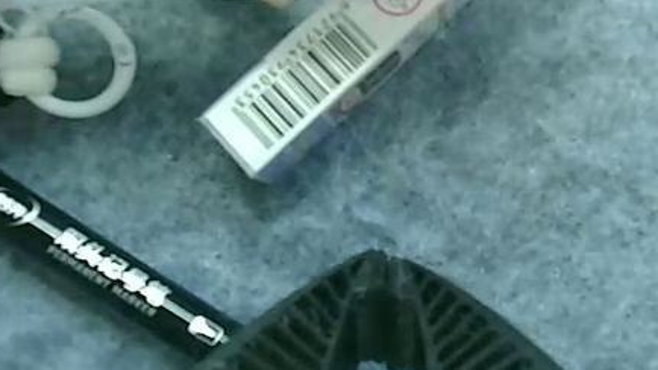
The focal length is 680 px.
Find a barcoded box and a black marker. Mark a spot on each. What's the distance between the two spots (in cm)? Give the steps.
Barcoded box: at (328, 75), depth: about 12.5 cm
Black marker: at (84, 257), depth: about 12.7 cm
Difference in the image plane: about 5.7 cm
Depth difference = 12.7 - 12.5 = 0.2 cm
Total distance = sqrt(difference in the image plane^2 + depth difference^2) = sqrt(5.7^2 + 0.2^2) = 5.7 cm
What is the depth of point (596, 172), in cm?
13.6
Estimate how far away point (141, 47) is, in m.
0.14
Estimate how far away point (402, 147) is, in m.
0.14
